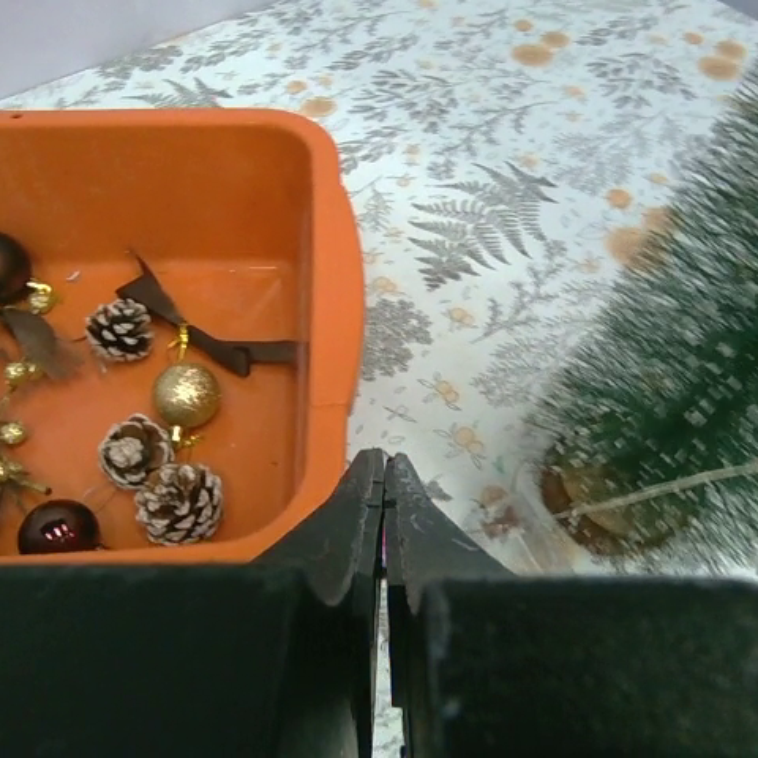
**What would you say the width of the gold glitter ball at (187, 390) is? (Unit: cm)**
About 3.5 cm

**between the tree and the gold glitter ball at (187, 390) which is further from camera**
The gold glitter ball

